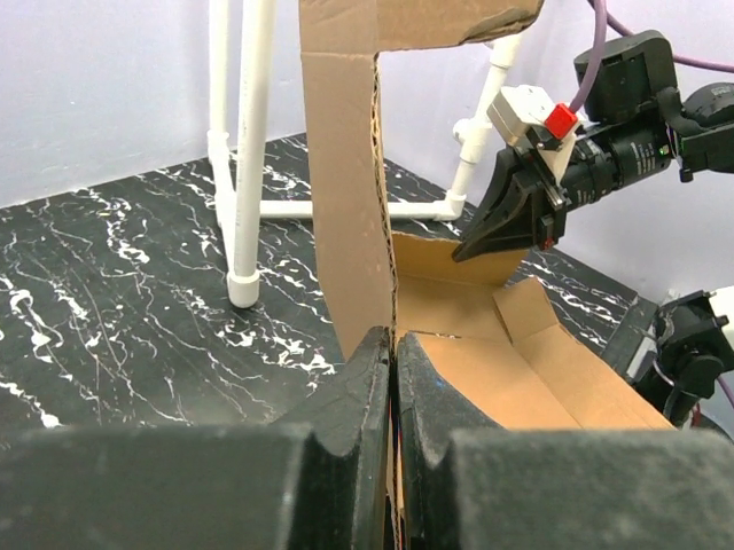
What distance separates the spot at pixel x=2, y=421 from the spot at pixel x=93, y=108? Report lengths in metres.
About 0.449 m

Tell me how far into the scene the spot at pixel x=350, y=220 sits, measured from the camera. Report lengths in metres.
About 0.146 m

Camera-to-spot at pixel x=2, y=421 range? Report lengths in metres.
About 0.441 m

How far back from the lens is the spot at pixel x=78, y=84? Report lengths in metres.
About 0.678 m

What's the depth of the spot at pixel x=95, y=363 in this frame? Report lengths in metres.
About 0.504 m

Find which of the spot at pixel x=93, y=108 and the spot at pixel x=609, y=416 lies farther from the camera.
The spot at pixel x=93, y=108

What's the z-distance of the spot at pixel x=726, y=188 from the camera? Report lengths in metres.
About 0.673 m

